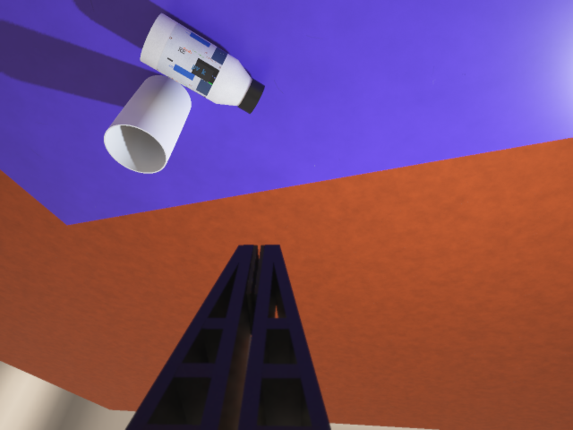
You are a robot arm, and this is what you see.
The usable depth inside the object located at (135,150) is 3.0 inches.
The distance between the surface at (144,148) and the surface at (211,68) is 4.6 inches.
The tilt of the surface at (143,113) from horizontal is 89 degrees.
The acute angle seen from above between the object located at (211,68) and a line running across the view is 31 degrees.
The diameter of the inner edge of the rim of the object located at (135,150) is 2.2 inches.
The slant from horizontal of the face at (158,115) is 88 degrees.
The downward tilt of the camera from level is 40 degrees.
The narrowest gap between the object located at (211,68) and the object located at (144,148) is 0.9 inches.
